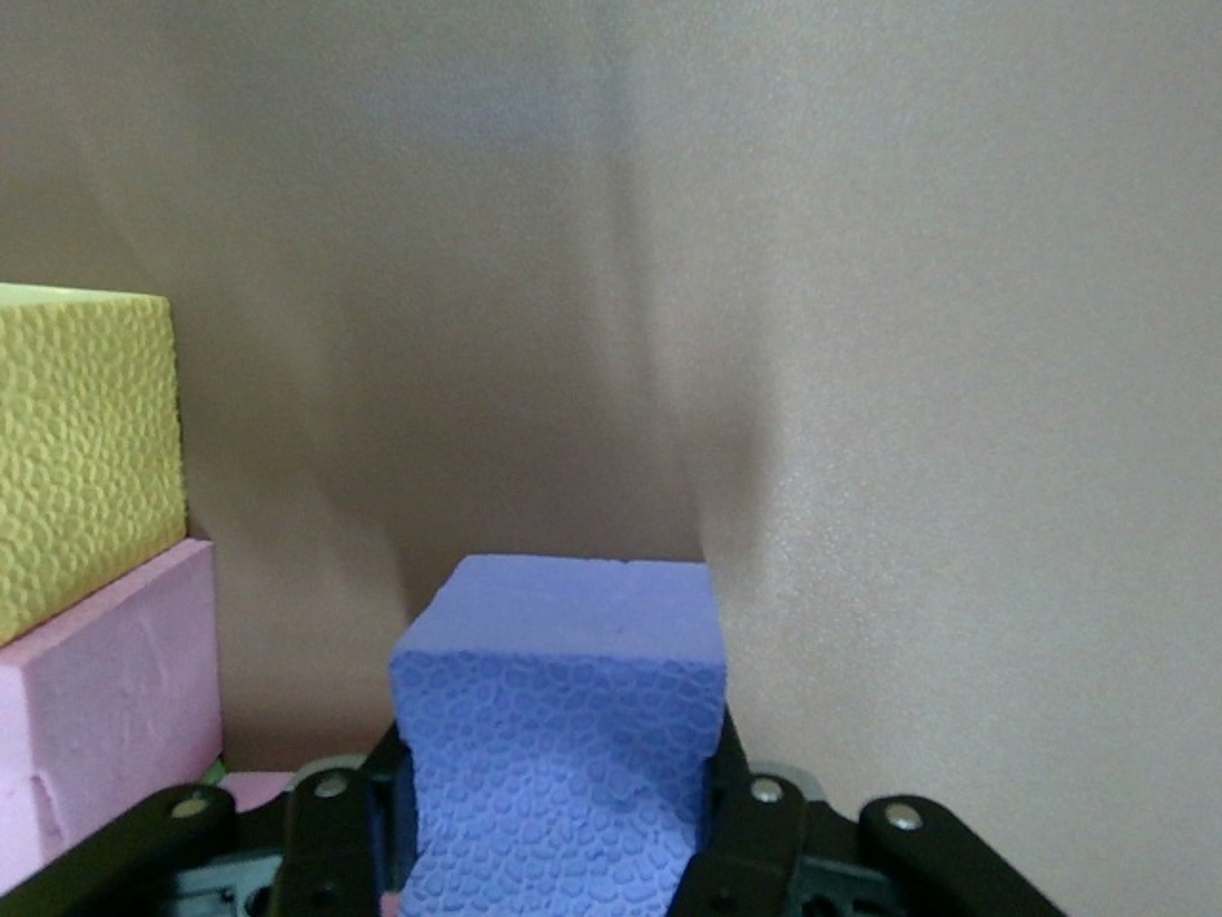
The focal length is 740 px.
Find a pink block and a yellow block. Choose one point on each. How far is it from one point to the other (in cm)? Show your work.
Pink block: at (107, 688), depth ≈ 15.0 cm
Yellow block: at (90, 440), depth ≈ 14.6 cm
Offset across the image ≈ 5.1 cm
Depth offset = 15.0 − 14.6 = 0.4 cm
Straight-line distance = √(offset across the image² + depth offset²) = √(5.1² + 0.4²) = 5.1 cm
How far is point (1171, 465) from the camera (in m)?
0.169
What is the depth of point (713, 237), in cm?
16.0
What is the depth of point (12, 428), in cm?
12.8
